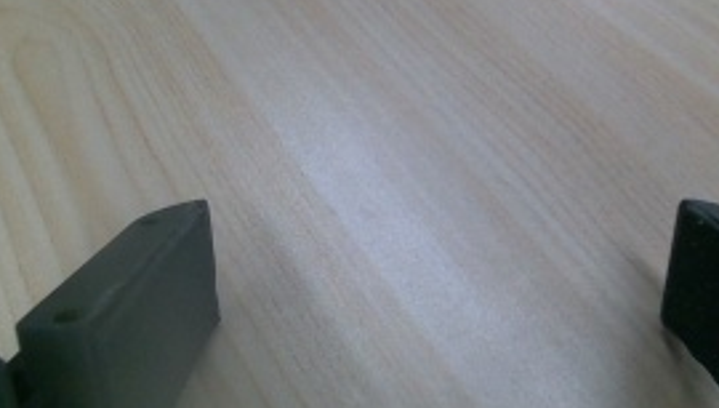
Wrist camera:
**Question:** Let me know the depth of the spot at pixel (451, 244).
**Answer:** I'd estimate 4 inches.

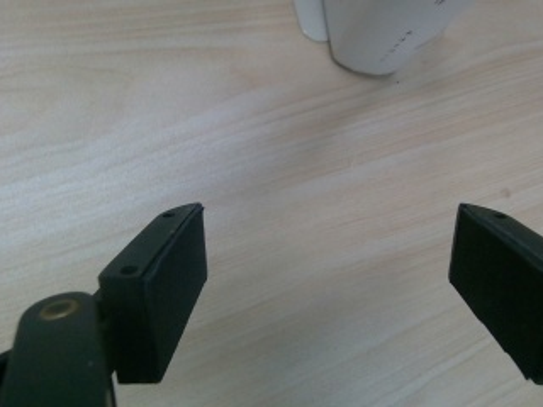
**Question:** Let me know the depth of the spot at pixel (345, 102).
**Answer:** I'd estimate 7 inches.

